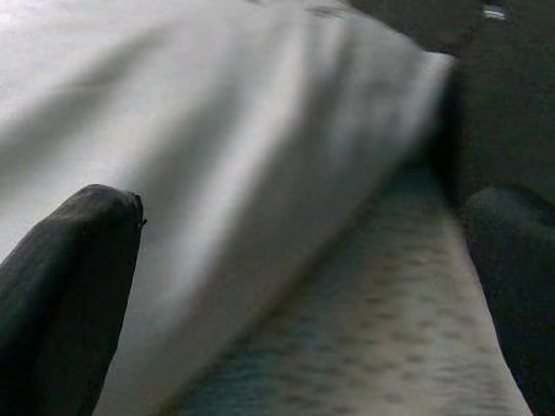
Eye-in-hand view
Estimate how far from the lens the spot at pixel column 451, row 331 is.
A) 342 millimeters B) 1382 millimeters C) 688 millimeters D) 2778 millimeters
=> A) 342 millimeters
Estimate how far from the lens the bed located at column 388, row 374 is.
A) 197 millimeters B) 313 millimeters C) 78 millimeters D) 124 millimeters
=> B) 313 millimeters
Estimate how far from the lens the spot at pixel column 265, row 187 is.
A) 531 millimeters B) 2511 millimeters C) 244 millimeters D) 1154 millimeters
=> C) 244 millimeters
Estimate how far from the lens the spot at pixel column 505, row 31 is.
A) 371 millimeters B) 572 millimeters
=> A) 371 millimeters
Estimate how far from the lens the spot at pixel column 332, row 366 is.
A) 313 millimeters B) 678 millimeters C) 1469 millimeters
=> A) 313 millimeters
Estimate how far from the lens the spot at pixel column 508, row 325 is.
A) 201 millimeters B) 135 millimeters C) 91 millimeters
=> C) 91 millimeters
